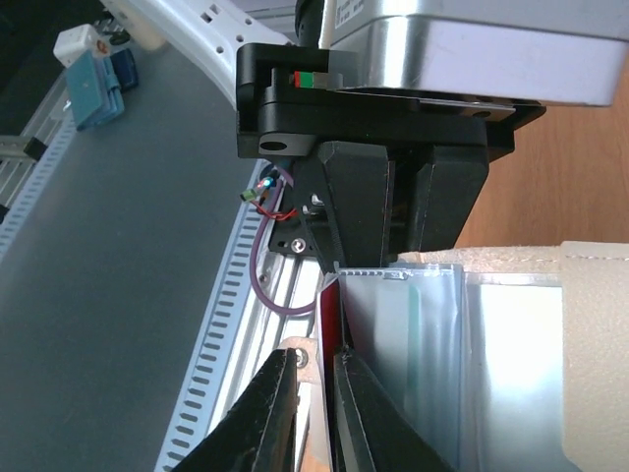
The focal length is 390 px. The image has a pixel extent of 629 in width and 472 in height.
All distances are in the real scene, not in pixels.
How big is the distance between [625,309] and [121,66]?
71.5 centimetres

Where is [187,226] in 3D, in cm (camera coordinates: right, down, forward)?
(-14.8, -0.8, 46.1)

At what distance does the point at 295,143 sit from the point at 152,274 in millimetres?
379

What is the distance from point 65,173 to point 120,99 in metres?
0.14

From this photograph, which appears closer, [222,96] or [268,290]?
[268,290]

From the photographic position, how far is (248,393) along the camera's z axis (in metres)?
0.07

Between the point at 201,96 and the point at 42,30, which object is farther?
the point at 42,30

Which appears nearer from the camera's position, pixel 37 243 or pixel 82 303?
pixel 82 303

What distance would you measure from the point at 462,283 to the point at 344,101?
61 millimetres

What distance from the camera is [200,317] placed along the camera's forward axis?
402 millimetres

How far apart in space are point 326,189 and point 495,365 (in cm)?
6.2

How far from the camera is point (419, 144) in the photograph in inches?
4.61

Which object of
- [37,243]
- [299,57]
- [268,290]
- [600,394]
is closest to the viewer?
[600,394]

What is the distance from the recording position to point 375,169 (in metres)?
0.11

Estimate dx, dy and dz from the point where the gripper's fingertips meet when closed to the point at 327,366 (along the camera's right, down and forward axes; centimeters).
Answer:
(0.3, -0.1, 0.0)

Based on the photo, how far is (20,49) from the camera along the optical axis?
273.1 cm

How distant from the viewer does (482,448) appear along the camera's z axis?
82 millimetres

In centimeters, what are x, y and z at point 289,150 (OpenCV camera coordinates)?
(-0.7, -2.6, 12.4)

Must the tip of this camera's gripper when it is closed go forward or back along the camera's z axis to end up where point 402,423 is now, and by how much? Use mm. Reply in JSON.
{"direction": "back", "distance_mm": 36}

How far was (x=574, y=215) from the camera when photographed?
0.35 meters

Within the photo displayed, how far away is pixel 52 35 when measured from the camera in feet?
8.84

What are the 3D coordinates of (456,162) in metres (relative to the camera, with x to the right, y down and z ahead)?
(0.043, -0.021, 0.116)

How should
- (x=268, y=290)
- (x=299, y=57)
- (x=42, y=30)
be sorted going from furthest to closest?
(x=42, y=30) → (x=268, y=290) → (x=299, y=57)

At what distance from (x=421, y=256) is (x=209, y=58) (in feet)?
0.89

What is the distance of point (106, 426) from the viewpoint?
1.234 feet

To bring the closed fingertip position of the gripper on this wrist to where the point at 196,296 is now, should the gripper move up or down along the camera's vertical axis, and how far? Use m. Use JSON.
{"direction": "down", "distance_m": 0.034}

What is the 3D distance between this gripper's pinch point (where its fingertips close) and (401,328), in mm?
24
